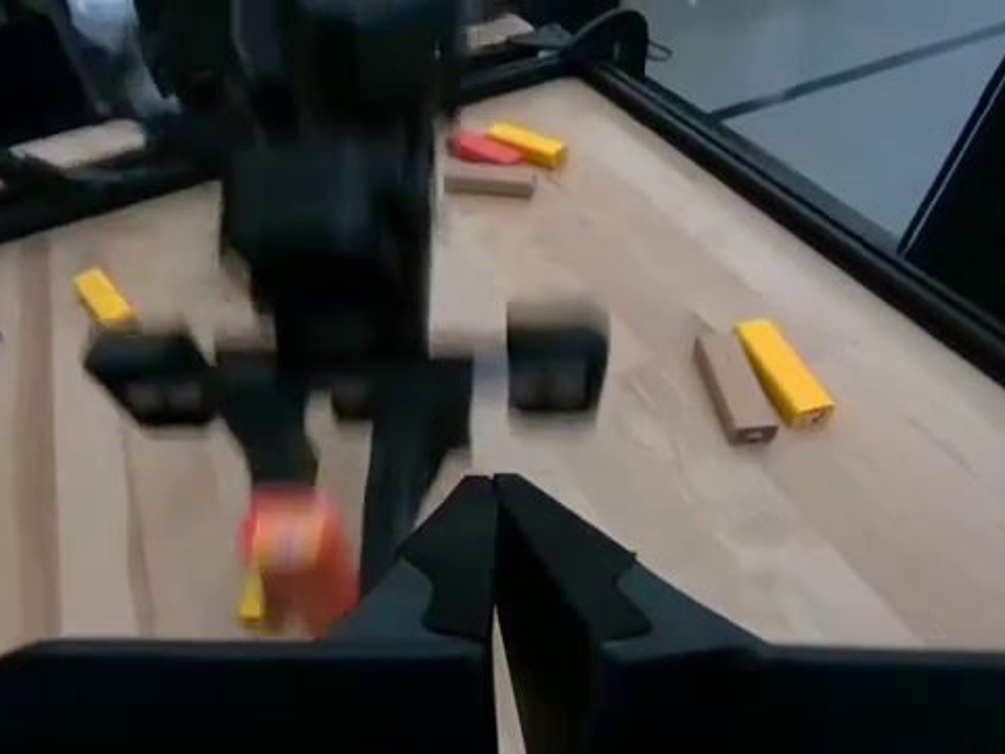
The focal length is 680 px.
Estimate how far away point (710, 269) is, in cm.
47.9
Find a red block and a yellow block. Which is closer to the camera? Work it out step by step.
Red block: at (472, 147), depth ≈ 59.2 cm
Yellow block: at (800, 398), depth ≈ 37.8 cm
Compare the depths: 37.8 < 59.2
Answer: yellow block
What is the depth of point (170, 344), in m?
0.245
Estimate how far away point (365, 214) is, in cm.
20.0
